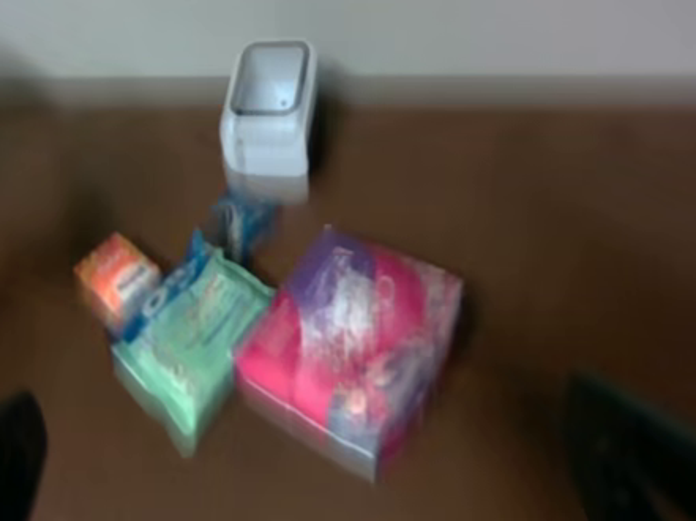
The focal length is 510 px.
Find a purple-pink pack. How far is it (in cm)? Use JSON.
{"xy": [341, 354], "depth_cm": 33.6}
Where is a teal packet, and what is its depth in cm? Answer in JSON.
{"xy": [193, 321], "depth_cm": 39.6}
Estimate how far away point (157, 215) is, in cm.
52.6
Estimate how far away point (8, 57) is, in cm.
72.8
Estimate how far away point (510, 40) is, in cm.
48.7
